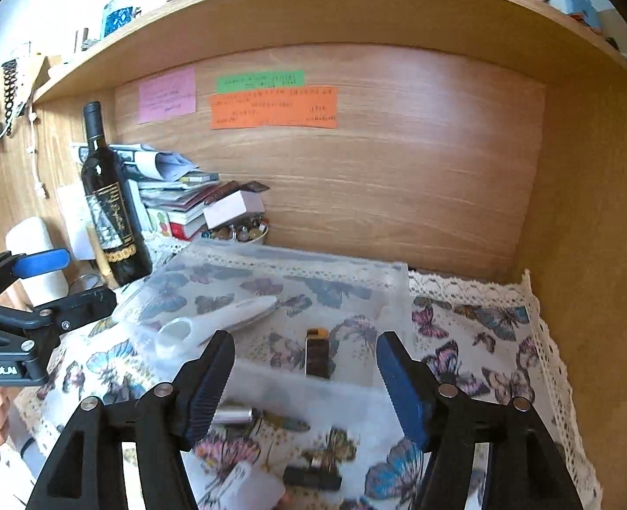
[request] dist the spot at pixel (129, 170) to the spot at pixel (322, 152)?
A) 19cm
B) 30cm
[reply] B
[request] Which object has the greater depth, the spot at pixel (413, 71) or the spot at pixel (322, 152)?
A) the spot at pixel (413, 71)
B) the spot at pixel (322, 152)
[reply] B
[request] Determine the distance from the spot at pixel (205, 459) to the spot at pixel (413, 71).
A) 48cm
B) 75cm
[reply] A
[request] Let me know the depth of the spot at pixel (473, 122).
A) 42cm
B) 61cm
C) 29cm
[reply] C
